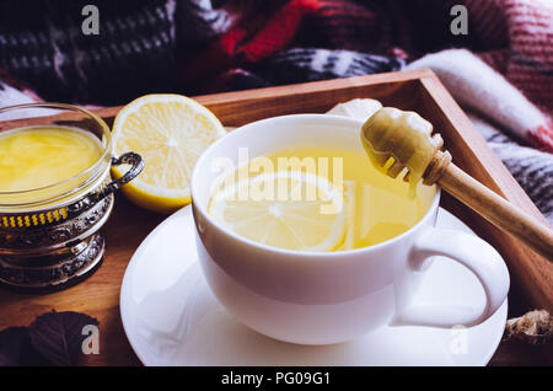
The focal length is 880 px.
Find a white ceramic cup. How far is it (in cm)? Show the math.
Position in the image: (329, 277)
Edge pixels: (194, 208), (492, 314)
Apparent size = √((492 − 194)² + (314 − 208)²) = 316 px
Actual size ≈ 12.1 cm
Distance = focal length × actual size / apparent size = 880 × 12.1 / 316 = 33.7 cm
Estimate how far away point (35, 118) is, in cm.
46.2
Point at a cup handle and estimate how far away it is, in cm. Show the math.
Position in the image: (467, 258)
Edge pixels: (420, 325), (484, 241)
Apparent size = √((484 − 420)² + (325 − 241)²) = 106 px
Actual size ≈ 4.0 cm
Distance = focal length × actual size / apparent size = 880 × 4.0 / 106 = 33.2 cm
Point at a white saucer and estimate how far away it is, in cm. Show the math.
Position in the image: (220, 339)
Edge pixels: (121, 303), (500, 332)
Apparent size = √((500 − 121)² + (332 − 303)²) = 380 px
Actual size ≈ 16.0 cm
Distance = focal length × actual size / apparent size = 880 × 16.0 / 380 = 37.1 cm
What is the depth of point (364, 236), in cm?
38.2
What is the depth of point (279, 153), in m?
0.416
